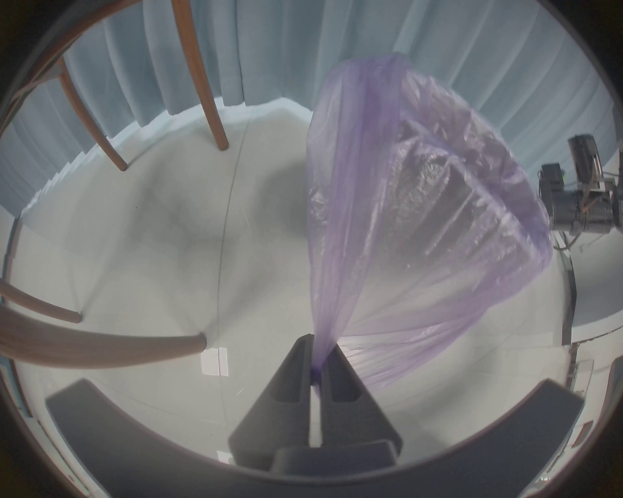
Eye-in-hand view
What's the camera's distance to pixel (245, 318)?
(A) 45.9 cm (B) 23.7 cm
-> B
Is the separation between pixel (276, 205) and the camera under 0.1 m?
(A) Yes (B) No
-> B
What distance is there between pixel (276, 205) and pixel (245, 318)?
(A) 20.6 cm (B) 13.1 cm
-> A
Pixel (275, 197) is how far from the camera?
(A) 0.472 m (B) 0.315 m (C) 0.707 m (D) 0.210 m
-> B
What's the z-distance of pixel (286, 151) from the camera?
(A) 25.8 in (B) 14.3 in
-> B
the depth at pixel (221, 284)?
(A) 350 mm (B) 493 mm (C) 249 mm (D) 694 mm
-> C
